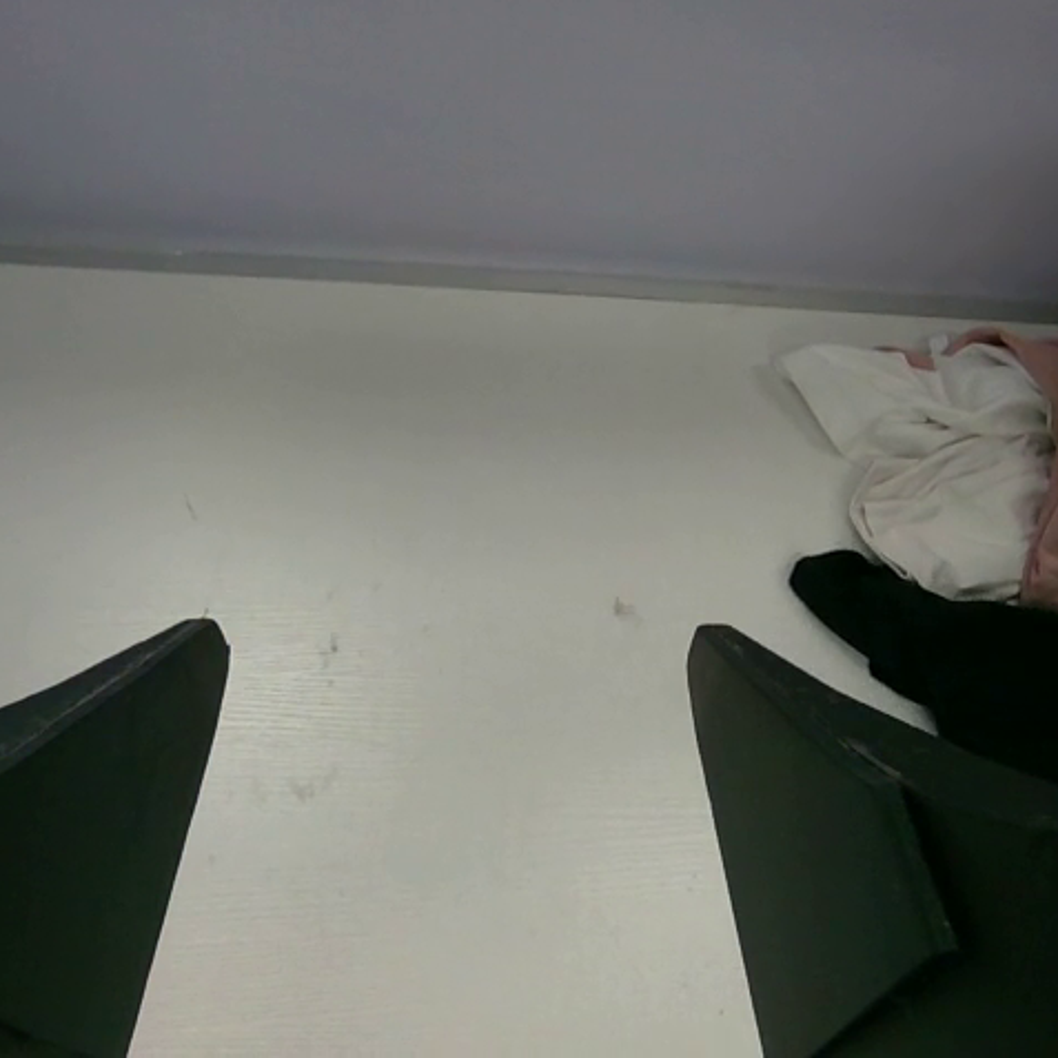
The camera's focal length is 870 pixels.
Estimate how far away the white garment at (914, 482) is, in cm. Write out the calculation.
Real size ≈ 16.3 cm
Edges: (914, 367), (914, 580)
Size in pixels = 580 − 367 = 213 px
Distance from the camera = focal length × real size ÷ size in pixels = 870 × 16.3 ÷ 213 = 66.6 cm
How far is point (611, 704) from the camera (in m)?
0.56
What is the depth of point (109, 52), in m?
0.51
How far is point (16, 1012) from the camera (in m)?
0.09
